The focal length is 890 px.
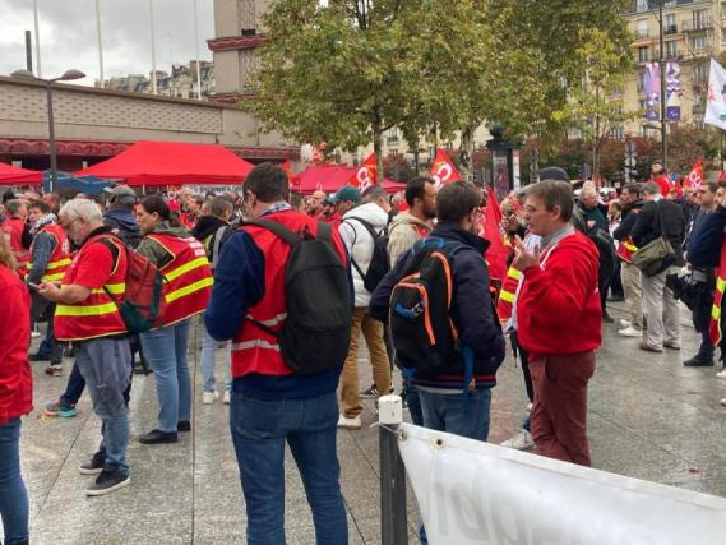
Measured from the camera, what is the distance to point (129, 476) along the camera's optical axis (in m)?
5.91

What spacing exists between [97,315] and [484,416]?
8.99ft

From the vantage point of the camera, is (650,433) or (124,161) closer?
(650,433)

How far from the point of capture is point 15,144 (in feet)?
89.7

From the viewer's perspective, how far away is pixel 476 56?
74.3 ft

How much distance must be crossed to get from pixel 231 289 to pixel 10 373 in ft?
4.81

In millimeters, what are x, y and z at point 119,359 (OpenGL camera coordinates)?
(-1559, -556, -5828)

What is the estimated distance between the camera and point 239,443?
3818 millimetres

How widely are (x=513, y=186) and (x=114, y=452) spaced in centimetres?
1417

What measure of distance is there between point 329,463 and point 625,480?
2.30 metres

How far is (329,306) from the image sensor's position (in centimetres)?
377

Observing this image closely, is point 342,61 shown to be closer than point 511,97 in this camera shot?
Yes

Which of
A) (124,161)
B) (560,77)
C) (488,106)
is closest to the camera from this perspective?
(124,161)

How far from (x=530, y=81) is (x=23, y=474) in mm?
25495

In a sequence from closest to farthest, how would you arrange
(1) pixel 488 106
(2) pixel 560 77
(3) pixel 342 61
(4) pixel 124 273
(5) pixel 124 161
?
(4) pixel 124 273, (5) pixel 124 161, (3) pixel 342 61, (1) pixel 488 106, (2) pixel 560 77

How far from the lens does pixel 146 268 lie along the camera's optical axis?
20.1 feet

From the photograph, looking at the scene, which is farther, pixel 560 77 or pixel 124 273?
pixel 560 77

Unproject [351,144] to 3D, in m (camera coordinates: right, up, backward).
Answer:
(-0.26, 2.95, -20.71)

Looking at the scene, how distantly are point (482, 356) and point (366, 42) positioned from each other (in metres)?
16.3

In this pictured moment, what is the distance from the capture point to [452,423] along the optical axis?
4.13m

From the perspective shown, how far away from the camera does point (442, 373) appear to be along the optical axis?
4.10m

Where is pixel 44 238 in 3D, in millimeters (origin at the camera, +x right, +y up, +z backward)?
(-3076, 333, -8829)

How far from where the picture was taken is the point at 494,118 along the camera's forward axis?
88.2 feet
